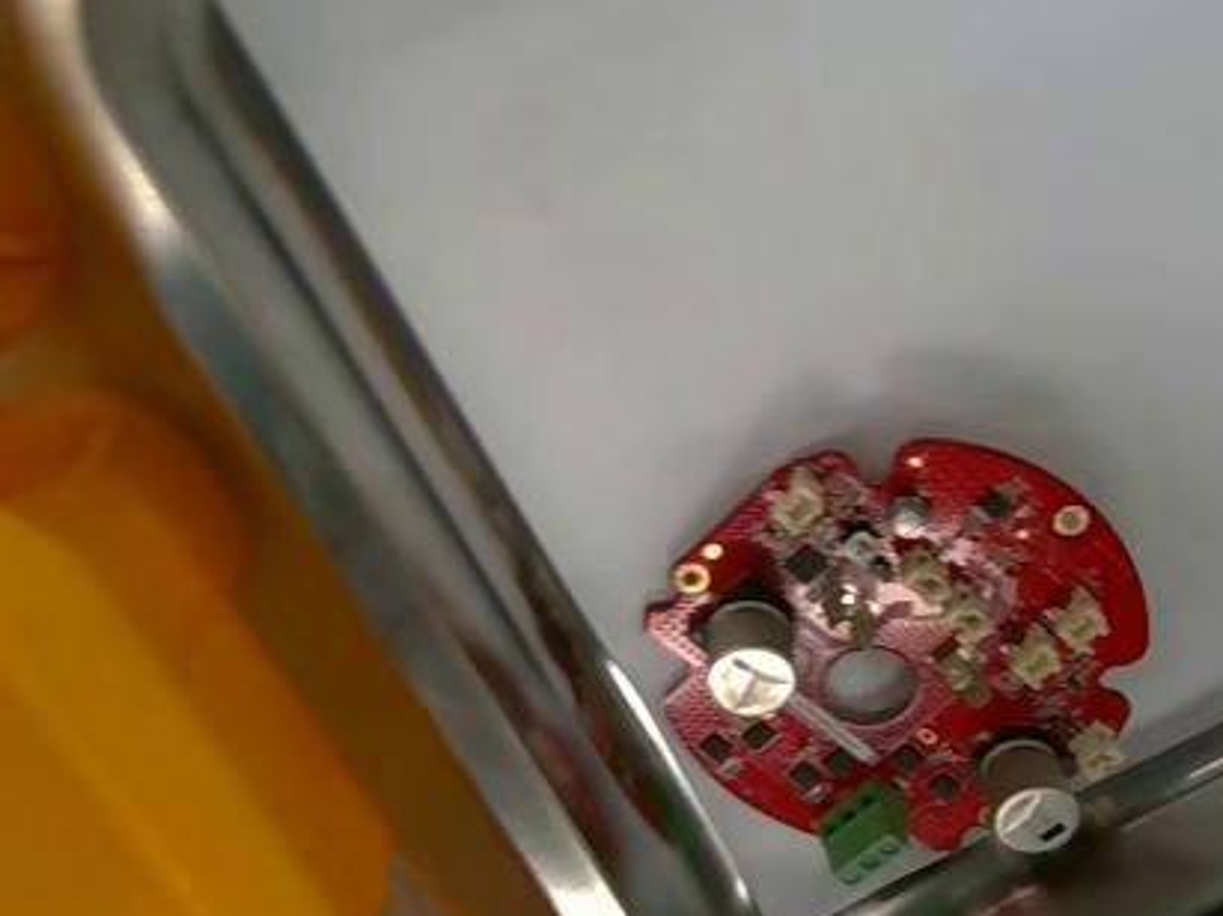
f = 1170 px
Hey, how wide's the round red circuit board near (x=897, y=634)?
Approx. 9.0cm
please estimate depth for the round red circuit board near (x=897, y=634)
Approx. 21.7cm
